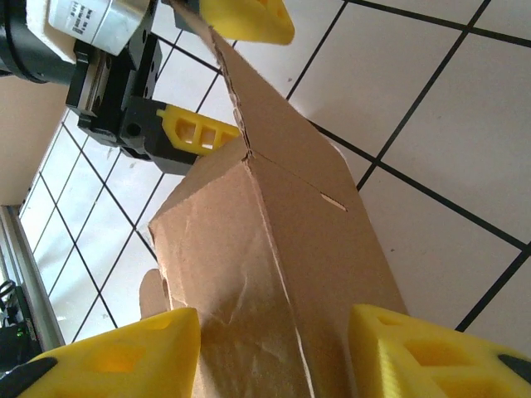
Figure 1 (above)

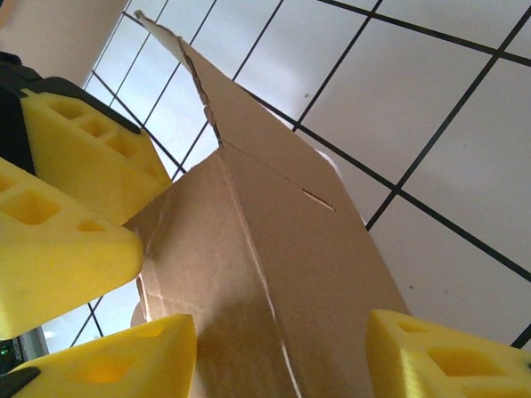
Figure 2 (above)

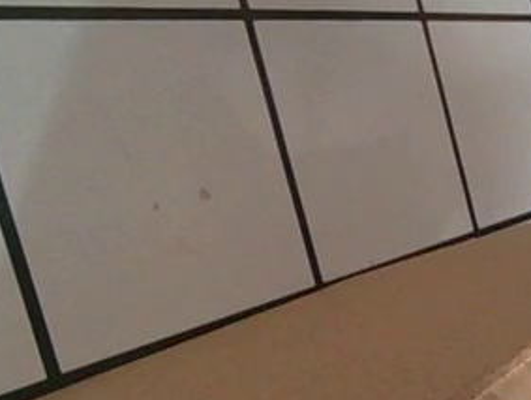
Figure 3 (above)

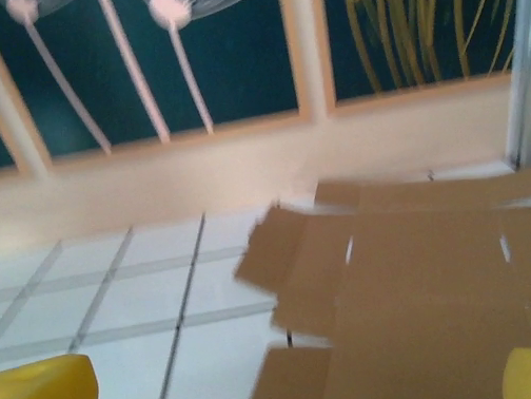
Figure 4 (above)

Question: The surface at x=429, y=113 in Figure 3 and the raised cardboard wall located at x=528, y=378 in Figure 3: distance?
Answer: 24.6 centimetres

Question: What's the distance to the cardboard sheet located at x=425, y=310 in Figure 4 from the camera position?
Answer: 32.9 centimetres

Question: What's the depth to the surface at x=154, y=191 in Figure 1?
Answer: 37.1 centimetres

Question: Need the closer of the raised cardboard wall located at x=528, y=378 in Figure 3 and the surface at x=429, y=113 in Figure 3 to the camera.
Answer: the raised cardboard wall located at x=528, y=378 in Figure 3

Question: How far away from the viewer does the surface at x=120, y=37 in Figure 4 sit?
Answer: 46.1 centimetres

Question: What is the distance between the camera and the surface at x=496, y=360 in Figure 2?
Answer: 6.3 centimetres

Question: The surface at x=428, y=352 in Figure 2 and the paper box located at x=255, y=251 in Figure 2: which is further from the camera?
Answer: the paper box located at x=255, y=251 in Figure 2

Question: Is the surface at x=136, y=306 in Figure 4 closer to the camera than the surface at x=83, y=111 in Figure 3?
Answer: no

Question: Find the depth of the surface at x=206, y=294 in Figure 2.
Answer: 9.5 centimetres

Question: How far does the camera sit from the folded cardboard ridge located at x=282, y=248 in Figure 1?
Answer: 9.0 centimetres

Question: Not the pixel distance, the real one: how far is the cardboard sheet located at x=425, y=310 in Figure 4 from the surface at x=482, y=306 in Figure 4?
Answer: 4.5 centimetres

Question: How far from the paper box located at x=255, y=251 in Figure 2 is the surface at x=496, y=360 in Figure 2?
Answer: 5.5 centimetres

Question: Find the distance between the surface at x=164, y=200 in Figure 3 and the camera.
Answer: 23.7 centimetres

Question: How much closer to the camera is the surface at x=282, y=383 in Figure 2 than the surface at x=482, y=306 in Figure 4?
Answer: 24.5 centimetres

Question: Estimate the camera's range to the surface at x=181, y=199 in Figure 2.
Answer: 11.4 centimetres

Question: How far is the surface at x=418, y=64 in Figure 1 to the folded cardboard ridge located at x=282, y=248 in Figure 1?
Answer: 19.7 centimetres

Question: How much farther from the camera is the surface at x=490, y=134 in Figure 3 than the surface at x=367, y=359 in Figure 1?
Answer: 27.3 centimetres

